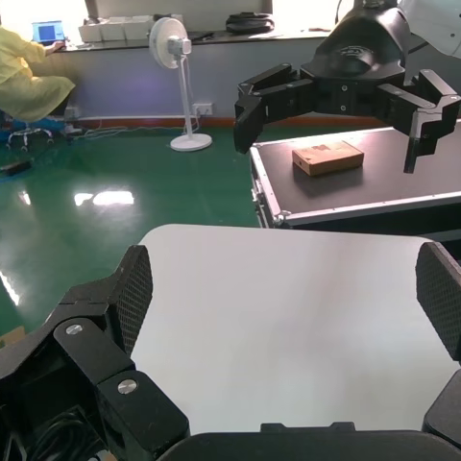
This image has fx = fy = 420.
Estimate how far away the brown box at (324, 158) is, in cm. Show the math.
Physical size ≈ 27.1 cm
Edge pixels: (295, 164), (362, 152)
Size in pixels = √((362 - 295)² + (164 - 152)²) = 68 px
Distance = focal length × physical size / size in pixels = 420 × 27.1 / 68 = 167.4 cm
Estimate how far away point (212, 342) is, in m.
0.614
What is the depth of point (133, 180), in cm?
296.6
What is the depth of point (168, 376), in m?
0.568
